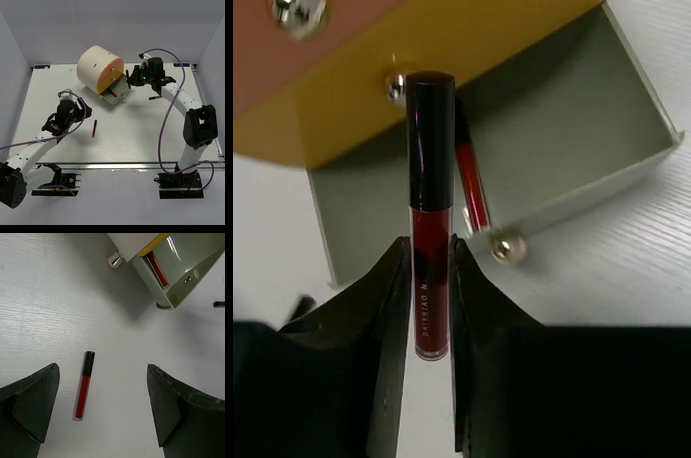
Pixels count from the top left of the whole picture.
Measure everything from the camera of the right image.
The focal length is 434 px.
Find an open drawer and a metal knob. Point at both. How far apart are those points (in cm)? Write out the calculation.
Open drawer: at (583, 117), depth ≈ 27.3 cm
Metal knob: at (298, 7), depth ≈ 15.2 cm
Difference in the image plane ≈ 13.9 cm
Depth difference = 27.3 - 15.2 = 12.1 cm
Distance = √(difference in the image plane² + depth difference²) = √(13.9² + 12.1²) = 18.4 cm
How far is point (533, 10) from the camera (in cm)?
21.0
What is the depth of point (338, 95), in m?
0.224
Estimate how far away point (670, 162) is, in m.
0.286
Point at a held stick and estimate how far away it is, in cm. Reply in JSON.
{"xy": [429, 150], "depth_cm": 12.1}
